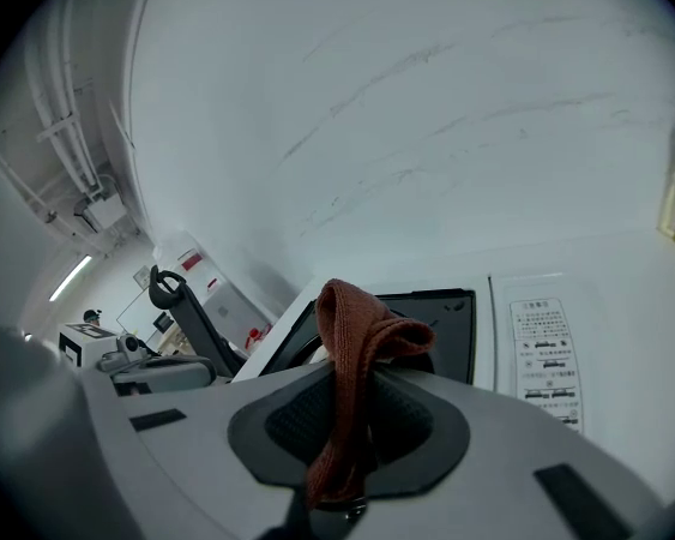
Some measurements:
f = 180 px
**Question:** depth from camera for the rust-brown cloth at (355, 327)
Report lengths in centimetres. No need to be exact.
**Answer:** 10

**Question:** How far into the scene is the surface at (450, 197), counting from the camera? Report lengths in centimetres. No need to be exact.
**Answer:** 24

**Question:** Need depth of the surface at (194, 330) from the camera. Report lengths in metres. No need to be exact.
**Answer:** 0.65

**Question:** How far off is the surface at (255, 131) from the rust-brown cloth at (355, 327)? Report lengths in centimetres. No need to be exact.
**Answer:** 45

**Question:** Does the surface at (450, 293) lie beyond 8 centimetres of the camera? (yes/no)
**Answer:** yes

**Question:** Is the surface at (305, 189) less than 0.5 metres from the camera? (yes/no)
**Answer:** yes

